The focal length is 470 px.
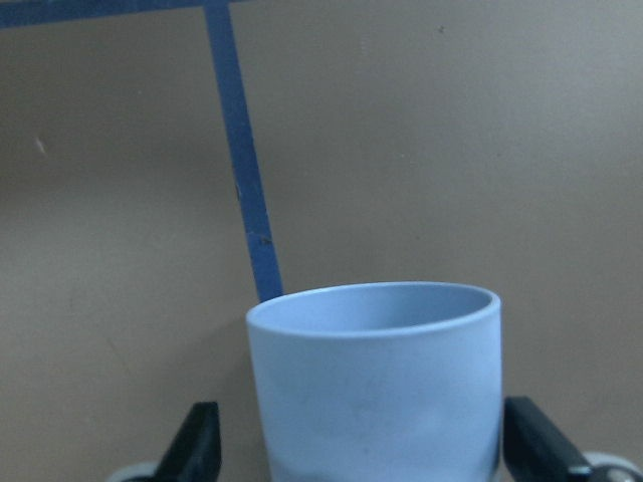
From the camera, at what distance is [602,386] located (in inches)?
8.07

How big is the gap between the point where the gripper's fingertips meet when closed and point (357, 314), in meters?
0.037

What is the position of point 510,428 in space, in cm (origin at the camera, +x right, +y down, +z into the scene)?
(5.6, 5.6, 14.0)

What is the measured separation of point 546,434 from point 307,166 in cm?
12.5

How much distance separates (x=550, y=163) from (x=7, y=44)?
0.226 m

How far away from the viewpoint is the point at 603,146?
8.23 inches

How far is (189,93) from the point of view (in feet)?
0.607

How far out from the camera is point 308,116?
19.1 cm

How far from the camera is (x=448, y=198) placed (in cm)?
19.8

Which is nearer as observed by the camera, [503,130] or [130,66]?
[130,66]

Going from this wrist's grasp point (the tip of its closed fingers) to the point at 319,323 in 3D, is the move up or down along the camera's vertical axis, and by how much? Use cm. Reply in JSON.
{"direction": "up", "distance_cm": 2.6}

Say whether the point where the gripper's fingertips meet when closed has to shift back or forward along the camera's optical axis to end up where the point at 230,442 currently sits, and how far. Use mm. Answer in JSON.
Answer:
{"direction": "forward", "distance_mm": 22}

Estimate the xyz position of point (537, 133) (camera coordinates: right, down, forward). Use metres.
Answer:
(0.094, -0.048, 0.205)

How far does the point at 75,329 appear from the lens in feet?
0.578

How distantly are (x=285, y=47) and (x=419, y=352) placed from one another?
0.133 meters

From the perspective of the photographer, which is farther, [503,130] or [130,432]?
[503,130]

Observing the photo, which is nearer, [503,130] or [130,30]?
[130,30]

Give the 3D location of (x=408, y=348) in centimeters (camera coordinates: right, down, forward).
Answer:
(2.3, 2.9, 12.7)

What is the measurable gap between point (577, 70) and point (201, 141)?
168 mm

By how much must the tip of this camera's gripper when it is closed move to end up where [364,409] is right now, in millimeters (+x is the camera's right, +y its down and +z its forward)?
(-1, -13, -36)

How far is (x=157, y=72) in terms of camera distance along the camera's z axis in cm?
18.3

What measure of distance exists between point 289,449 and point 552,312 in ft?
0.432

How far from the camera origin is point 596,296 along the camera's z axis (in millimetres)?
206

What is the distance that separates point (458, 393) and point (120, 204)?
13.9 cm

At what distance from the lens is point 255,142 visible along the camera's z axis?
0.616 feet
